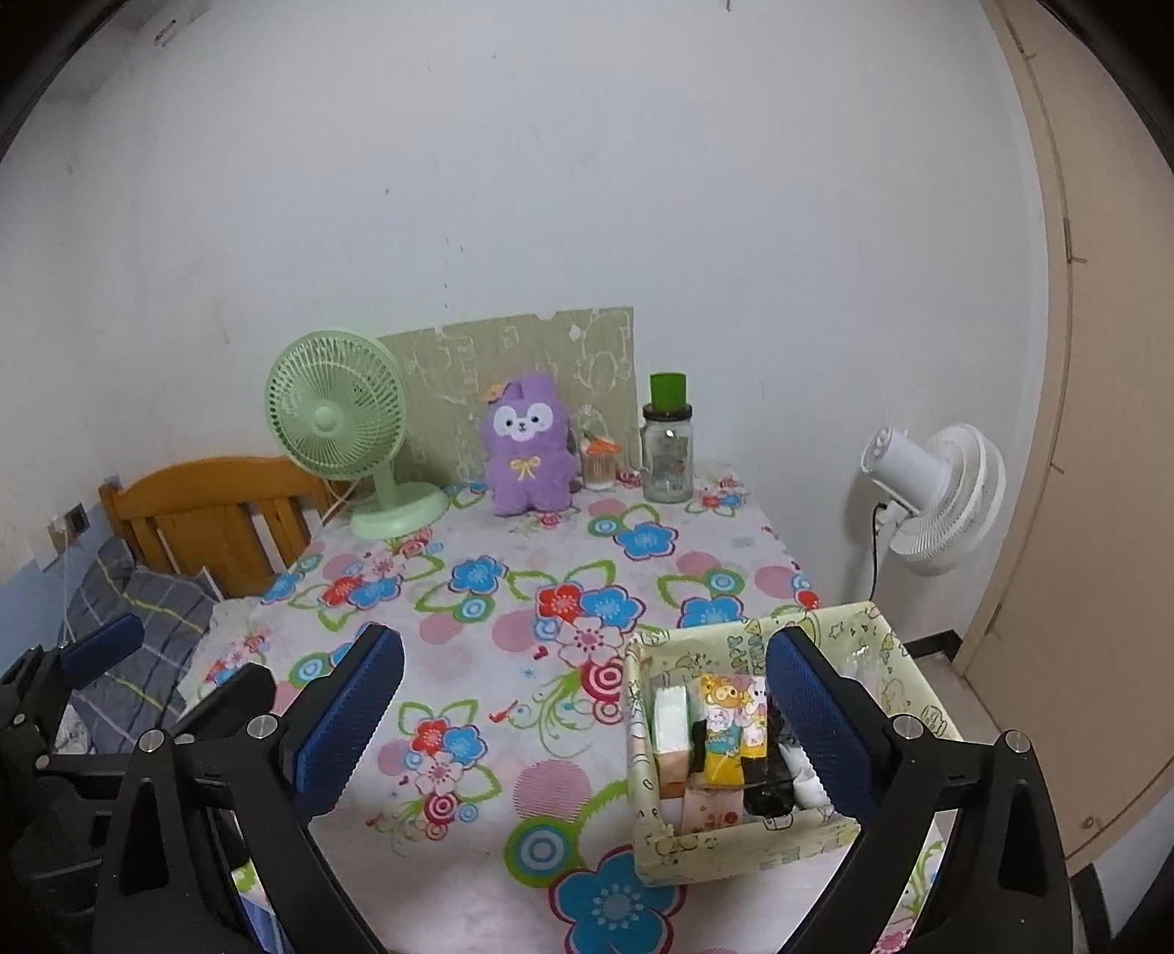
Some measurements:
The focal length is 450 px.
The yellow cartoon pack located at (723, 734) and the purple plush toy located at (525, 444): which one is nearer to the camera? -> yellow cartoon pack
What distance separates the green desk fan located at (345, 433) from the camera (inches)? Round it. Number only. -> 21
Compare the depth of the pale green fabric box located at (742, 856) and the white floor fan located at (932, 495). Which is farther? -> white floor fan
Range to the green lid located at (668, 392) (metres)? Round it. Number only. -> 0.61
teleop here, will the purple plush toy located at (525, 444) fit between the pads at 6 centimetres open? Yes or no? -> no
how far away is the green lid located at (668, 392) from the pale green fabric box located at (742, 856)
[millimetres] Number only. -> 552
